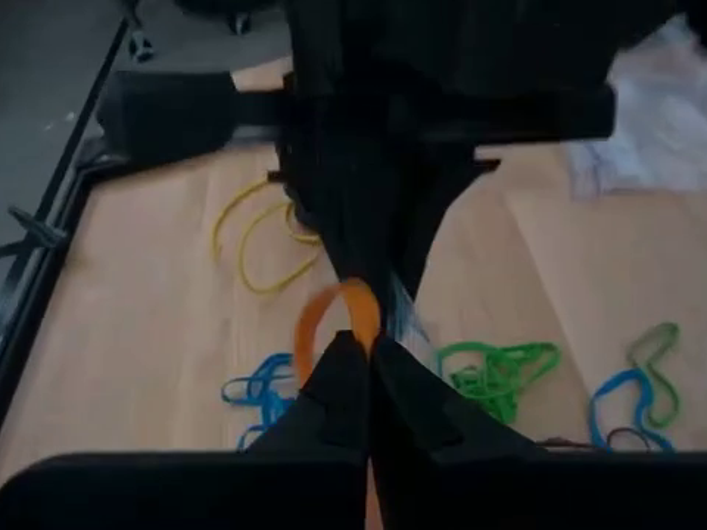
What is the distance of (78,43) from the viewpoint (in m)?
2.989

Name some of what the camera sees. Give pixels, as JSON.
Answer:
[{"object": "single thin orange rubber band", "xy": [339, 315]}]

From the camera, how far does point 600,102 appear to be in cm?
18.3

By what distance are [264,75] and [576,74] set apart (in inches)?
24.56

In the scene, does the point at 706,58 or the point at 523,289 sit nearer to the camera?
the point at 523,289

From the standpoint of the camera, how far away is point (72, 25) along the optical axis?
10.540 feet

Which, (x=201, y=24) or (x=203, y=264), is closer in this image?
(x=203, y=264)

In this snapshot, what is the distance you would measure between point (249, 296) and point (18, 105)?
9.847 ft

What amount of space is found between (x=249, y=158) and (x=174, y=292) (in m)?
0.192

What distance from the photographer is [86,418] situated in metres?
0.385

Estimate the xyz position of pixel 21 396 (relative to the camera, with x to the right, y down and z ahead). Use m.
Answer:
(-0.303, 0.120, 0.414)

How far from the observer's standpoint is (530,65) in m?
0.107

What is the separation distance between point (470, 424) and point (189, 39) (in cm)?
299.5

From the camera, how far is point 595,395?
1.032ft

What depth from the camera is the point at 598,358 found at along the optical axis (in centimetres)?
32.9

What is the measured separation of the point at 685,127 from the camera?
428 millimetres

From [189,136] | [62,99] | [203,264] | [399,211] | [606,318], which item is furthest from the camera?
[62,99]

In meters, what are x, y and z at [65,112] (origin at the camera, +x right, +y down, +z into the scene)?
(-1.525, -0.807, 2.431)
